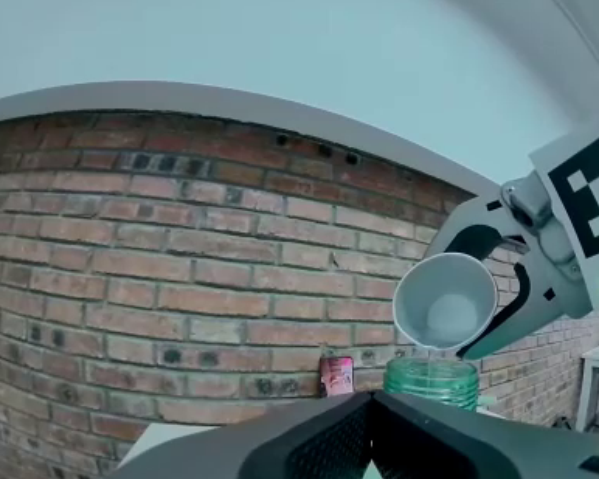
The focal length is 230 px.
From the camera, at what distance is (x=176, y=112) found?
59.2 cm

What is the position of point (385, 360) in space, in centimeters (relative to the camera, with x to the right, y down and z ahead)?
(20.6, 30.5, 51.0)

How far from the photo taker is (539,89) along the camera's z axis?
34.77 inches

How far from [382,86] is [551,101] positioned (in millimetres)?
1545

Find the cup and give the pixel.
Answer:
[444, 303]

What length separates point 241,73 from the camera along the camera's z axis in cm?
47.6

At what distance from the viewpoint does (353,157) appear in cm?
64.6

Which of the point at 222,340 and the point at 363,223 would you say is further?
the point at 363,223

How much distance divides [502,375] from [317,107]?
40.75 inches

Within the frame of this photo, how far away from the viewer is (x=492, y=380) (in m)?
0.54

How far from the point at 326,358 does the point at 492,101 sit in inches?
43.77

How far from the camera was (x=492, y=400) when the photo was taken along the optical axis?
1.165 feet

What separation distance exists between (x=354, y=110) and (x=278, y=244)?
347 mm

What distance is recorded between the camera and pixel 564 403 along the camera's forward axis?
1.832 feet

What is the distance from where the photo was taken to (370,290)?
0.55 metres

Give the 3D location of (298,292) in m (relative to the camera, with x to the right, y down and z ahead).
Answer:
(-0.004, 0.117, 0.526)

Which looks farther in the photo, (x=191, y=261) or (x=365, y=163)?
(x=365, y=163)

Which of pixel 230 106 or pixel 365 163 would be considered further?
pixel 365 163
